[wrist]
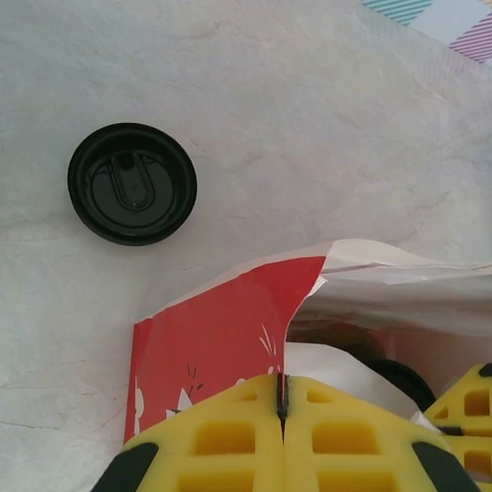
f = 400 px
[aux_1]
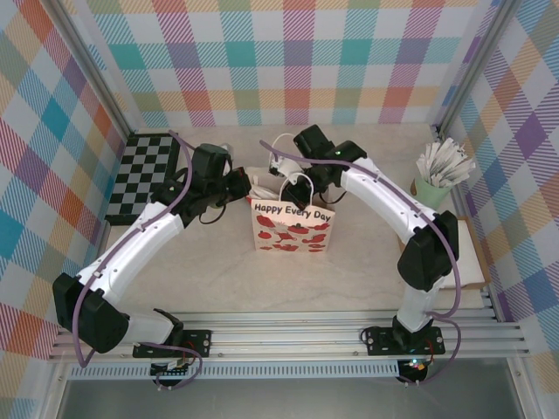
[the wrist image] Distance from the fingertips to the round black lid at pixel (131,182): 10.2 inches.
